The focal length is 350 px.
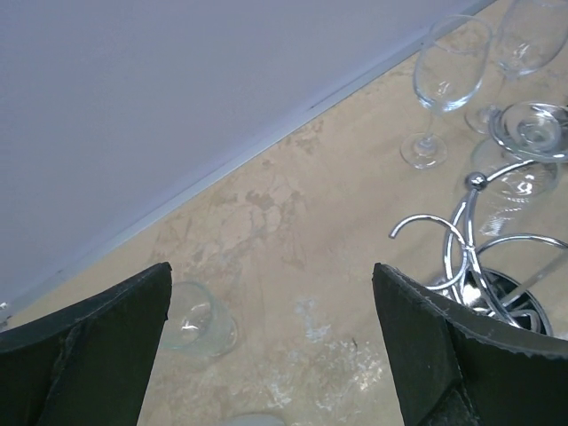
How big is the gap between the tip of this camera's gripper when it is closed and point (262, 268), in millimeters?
334

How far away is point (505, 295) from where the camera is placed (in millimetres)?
398

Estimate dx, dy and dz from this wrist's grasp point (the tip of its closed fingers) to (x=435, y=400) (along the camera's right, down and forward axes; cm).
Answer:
(4.6, 2.3, -6.0)

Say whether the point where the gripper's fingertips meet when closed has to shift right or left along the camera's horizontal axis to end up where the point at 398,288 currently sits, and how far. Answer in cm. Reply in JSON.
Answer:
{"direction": "right", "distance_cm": 4.5}

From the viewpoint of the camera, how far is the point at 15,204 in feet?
1.406

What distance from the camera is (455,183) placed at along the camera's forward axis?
500 mm

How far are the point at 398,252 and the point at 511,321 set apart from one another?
147mm

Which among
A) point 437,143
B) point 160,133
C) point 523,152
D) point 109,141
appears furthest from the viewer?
point 437,143

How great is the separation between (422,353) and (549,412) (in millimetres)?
42

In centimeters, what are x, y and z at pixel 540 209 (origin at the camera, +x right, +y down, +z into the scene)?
(34.0, -0.9, 46.4)

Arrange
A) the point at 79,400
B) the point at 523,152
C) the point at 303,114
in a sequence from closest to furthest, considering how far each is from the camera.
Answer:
1. the point at 79,400
2. the point at 523,152
3. the point at 303,114

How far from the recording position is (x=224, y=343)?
0.432 meters

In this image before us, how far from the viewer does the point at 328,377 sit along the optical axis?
401 mm

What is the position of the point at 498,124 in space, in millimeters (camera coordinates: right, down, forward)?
(152, -66, 249)

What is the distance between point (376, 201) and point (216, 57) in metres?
0.297

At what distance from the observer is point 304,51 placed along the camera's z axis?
53.6 cm

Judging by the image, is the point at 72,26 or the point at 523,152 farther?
the point at 72,26

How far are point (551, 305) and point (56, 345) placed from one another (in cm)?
49.7

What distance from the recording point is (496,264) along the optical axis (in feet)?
1.434

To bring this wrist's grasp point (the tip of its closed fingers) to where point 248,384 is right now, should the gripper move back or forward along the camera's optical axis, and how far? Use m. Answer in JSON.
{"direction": "forward", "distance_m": 0.260}

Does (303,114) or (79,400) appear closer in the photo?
(79,400)

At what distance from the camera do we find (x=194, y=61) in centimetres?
44.2

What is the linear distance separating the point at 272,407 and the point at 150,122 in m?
0.391

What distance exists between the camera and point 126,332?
0.106 metres

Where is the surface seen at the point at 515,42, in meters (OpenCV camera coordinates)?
(0.286, -0.221, 0.434)

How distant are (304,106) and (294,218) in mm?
224

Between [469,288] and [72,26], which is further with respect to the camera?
[469,288]
